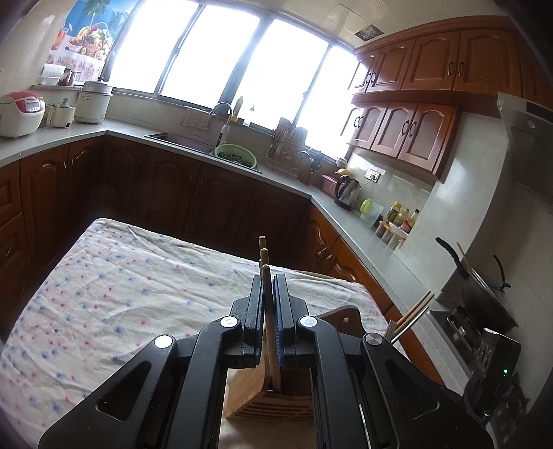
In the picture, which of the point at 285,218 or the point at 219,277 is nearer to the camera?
the point at 219,277

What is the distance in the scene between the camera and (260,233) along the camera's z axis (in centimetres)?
142.7

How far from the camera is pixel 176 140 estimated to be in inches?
56.76

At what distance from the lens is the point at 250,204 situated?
133.1 cm

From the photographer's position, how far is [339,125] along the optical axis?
178.2 cm

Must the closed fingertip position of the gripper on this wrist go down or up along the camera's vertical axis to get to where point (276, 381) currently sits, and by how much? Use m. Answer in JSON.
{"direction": "down", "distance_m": 0.092}

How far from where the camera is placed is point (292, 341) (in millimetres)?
73

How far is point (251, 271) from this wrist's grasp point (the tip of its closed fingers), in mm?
352

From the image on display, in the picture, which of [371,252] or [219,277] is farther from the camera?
[371,252]

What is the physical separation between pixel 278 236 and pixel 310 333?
1.377 m

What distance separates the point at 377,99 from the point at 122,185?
75.07 inches

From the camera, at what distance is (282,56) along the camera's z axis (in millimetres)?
1528

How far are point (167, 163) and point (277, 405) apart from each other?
4.210ft

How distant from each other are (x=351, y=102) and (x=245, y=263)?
184.6 centimetres

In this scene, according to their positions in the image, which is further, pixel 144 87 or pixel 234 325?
pixel 144 87

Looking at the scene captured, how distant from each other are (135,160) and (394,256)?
156.2 cm

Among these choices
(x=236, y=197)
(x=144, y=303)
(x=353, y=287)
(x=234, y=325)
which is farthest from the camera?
(x=236, y=197)

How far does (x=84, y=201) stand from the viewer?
98.7 cm

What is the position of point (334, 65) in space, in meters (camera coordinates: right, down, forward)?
(0.675, -1.607, 1.592)

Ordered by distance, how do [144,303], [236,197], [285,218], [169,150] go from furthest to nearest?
[285,218], [236,197], [169,150], [144,303]

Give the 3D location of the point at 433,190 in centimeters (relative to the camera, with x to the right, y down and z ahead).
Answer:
(82.4, -17.9, 80.1)

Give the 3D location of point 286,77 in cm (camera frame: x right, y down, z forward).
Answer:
(18.9, -138.8, 162.8)

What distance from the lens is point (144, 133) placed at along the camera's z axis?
1205 mm

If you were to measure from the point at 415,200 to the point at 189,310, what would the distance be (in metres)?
1.386

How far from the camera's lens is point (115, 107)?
1.351 metres

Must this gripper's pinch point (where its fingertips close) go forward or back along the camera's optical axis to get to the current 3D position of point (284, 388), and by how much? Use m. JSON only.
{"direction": "forward", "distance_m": 0.020}

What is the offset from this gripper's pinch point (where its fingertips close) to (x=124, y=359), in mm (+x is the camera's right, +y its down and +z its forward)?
(-182, 137, 59)
